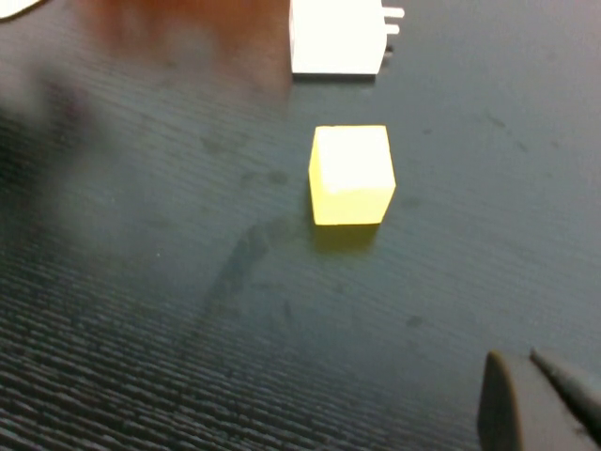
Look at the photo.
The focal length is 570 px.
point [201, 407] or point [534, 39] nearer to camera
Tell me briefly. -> Point [201, 407] is nearer the lens.
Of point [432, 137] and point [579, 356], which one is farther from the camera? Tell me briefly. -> It would be point [432, 137].
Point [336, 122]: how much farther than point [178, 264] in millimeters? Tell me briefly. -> I'd say 55 millimetres.
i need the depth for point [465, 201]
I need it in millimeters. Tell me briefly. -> Somewhere near 319 millimetres.
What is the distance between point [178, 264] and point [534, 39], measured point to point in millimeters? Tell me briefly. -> roughly 285 millimetres
